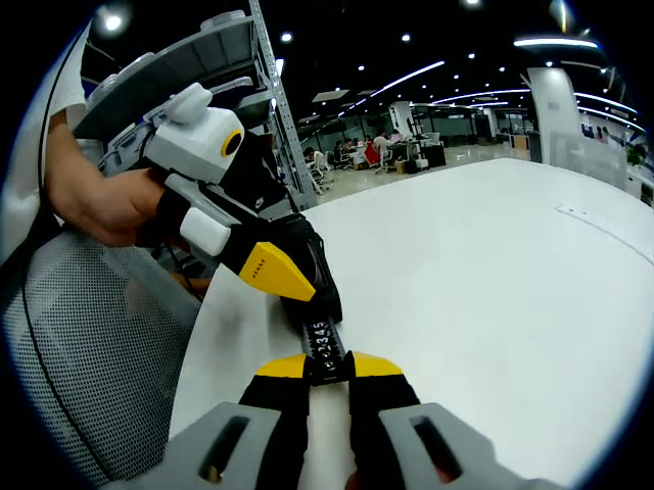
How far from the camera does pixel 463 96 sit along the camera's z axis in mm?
4354

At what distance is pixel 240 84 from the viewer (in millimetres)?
872

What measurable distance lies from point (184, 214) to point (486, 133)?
7.37 m

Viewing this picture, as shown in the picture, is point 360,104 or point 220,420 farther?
point 360,104

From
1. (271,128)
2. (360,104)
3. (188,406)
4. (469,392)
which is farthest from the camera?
(360,104)

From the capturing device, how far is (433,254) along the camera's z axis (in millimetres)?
227

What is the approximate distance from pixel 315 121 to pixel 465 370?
676.8cm

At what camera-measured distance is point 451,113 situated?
4.64 metres

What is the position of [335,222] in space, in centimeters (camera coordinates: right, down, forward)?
(0.9, -5.8, 40.8)

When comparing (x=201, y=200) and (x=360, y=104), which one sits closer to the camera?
(x=201, y=200)

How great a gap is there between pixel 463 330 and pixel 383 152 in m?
5.18

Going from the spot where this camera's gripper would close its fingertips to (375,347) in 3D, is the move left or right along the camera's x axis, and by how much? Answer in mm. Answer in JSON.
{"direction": "right", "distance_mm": 28}

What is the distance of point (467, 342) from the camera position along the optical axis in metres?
0.12

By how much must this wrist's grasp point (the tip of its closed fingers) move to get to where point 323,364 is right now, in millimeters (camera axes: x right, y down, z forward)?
(-8, 4, -10)

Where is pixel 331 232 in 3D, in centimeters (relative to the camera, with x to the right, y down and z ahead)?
(0.1, -3.5, 36.8)

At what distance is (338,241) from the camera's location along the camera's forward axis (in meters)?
0.33

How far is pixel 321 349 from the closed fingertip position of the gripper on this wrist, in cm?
1.0

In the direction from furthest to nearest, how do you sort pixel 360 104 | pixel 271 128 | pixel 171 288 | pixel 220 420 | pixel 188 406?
pixel 360 104
pixel 271 128
pixel 171 288
pixel 188 406
pixel 220 420

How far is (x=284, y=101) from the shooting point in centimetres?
78.3

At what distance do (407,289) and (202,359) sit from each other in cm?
21.0

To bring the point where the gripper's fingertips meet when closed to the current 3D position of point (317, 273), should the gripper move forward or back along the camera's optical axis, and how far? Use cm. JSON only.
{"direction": "forward", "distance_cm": 3.4}

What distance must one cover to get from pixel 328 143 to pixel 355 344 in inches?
256.09

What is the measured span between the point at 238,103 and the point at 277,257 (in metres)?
0.96

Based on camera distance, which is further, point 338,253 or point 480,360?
point 338,253

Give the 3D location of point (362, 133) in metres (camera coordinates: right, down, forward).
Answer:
(0.916, -3.500, 5.600)

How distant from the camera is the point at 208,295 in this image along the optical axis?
280mm

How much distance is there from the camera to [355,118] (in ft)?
18.04
